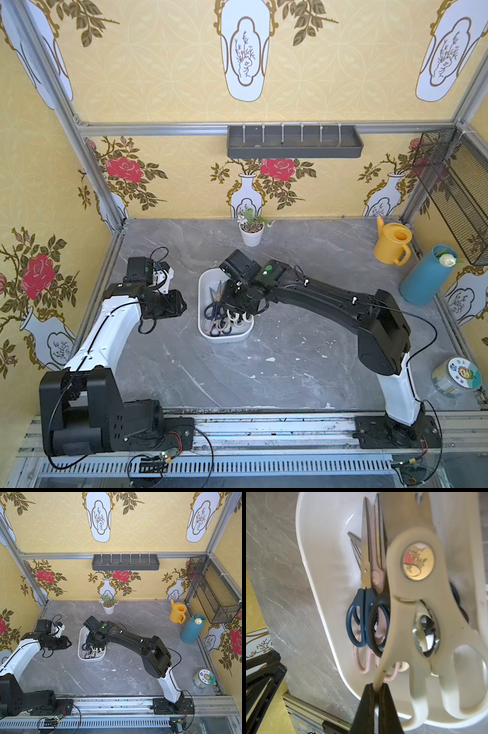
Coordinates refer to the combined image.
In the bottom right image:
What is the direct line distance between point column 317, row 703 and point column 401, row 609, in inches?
~16.6 in
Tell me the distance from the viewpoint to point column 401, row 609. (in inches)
~2.8 in
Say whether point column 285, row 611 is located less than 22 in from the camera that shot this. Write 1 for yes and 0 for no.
1
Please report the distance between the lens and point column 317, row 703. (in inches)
~15.1 in
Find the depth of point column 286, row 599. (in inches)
~12.6 in
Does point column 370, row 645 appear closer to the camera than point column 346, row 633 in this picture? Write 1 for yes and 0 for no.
1
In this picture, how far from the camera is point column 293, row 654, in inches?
~14.8 in
